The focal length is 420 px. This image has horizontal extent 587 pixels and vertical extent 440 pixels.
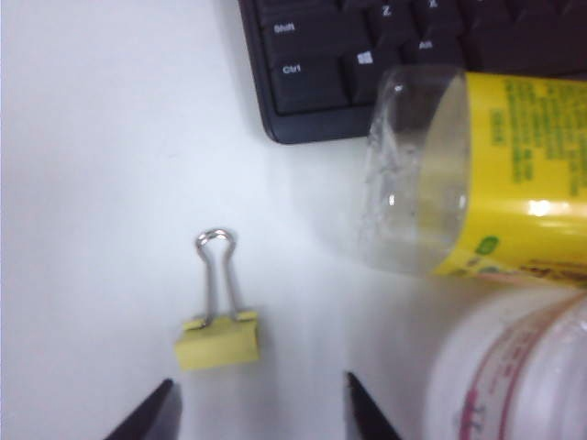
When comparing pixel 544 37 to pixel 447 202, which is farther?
pixel 544 37

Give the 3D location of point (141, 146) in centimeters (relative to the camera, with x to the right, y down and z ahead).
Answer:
(-6.7, -3.1, 17.4)

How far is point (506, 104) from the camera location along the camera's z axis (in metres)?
0.11

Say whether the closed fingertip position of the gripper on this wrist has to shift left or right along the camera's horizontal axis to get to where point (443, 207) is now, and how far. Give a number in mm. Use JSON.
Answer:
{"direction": "right", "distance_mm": 47}

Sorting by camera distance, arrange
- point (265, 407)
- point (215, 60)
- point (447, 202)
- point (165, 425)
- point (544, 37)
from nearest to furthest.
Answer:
point (165, 425) < point (447, 202) < point (265, 407) < point (544, 37) < point (215, 60)

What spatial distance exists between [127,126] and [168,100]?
2.1 cm

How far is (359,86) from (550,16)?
0.08m

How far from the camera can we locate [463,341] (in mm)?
143

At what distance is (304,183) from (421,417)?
9.2cm

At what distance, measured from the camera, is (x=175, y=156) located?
0.17 metres

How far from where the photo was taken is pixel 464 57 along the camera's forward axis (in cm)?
15.8

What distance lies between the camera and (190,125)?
177 millimetres

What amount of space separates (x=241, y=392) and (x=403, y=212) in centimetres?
8.0

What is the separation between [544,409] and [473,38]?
0.13m

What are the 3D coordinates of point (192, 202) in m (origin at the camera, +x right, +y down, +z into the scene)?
(-0.043, -0.008, 0.164)

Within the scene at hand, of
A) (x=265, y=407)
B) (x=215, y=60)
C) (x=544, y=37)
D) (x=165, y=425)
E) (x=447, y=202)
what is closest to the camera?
(x=165, y=425)

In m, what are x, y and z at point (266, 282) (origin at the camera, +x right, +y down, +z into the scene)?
(-0.013, 0.023, 0.152)

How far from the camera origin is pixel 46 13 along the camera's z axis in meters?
0.20

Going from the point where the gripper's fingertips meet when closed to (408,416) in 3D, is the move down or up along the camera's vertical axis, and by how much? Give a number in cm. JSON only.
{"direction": "down", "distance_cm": 2.5}

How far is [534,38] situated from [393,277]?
105 mm

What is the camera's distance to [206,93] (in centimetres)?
18.3

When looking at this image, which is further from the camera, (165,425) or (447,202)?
(447,202)

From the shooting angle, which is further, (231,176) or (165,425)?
(231,176)

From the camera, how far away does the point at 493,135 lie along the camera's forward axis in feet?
0.35

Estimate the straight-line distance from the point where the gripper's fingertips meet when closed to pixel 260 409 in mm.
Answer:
48

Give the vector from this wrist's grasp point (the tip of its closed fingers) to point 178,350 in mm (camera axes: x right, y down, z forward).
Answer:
(-30, 3, 37)

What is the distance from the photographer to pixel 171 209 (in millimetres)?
163
